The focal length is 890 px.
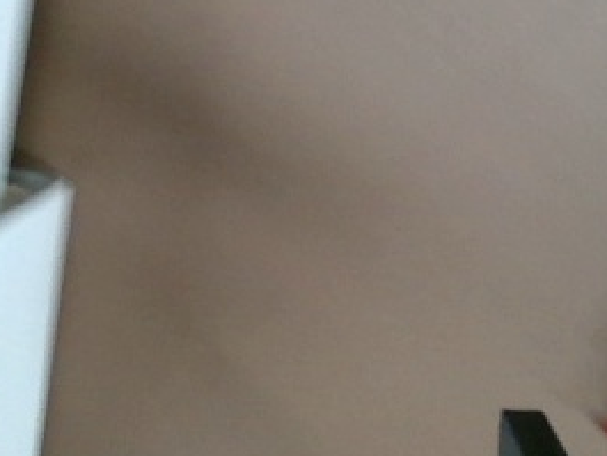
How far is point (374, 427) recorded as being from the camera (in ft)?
1.809

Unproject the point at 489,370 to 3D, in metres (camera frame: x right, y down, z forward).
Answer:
(0.109, 0.082, 0.535)

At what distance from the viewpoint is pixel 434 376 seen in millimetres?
539

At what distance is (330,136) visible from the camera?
1.652 feet

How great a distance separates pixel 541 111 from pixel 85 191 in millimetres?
267

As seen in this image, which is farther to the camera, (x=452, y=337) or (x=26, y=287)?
(x=452, y=337)

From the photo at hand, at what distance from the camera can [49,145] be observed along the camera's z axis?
519 mm

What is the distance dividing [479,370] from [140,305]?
8.05 inches

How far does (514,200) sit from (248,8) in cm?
18.5

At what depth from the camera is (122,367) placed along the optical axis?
1.821ft

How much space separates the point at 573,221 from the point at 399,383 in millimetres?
140

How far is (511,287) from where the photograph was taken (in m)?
0.519

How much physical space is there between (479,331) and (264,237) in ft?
0.449

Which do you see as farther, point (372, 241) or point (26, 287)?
point (372, 241)

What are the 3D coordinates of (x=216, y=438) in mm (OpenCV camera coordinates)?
(-53, 127, 563)

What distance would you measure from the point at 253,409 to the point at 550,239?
0.671ft

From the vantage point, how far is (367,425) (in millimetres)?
552

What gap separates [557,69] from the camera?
482 millimetres

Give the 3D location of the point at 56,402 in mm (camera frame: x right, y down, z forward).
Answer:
(-153, 106, 565)

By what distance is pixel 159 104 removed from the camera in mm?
506
